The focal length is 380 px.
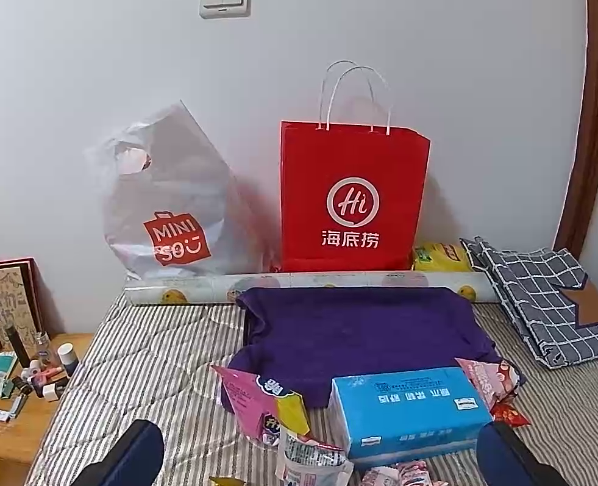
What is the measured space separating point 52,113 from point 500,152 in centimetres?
92.9

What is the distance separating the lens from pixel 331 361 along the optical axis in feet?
1.547

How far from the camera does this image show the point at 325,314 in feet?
1.868

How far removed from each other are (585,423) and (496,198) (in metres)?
0.524

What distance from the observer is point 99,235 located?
2.369 ft

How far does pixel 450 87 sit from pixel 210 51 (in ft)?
1.488

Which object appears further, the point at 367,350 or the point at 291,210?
the point at 291,210

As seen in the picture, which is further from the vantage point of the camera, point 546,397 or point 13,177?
point 13,177

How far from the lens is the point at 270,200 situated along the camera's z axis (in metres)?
0.727

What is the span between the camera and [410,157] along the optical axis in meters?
0.570

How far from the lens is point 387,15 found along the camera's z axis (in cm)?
60.0

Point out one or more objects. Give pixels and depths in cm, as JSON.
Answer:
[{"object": "red paper bag", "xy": [354, 198], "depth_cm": 60.4}, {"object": "purple cloth", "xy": [357, 332], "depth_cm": 53.2}, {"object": "blue tissue box", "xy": [409, 411], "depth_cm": 32.3}]

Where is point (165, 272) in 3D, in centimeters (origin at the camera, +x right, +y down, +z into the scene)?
(-22.1, 4.3, 59.3)

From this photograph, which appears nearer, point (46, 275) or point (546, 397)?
point (546, 397)

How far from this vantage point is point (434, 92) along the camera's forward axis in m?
0.662

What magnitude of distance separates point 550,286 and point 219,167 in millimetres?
642

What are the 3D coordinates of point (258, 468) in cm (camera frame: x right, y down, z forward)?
(-4.4, 22.1, 32.4)

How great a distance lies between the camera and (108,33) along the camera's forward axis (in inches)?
22.52
